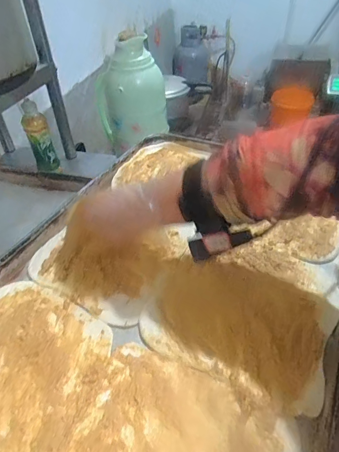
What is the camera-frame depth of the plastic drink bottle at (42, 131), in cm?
94.5
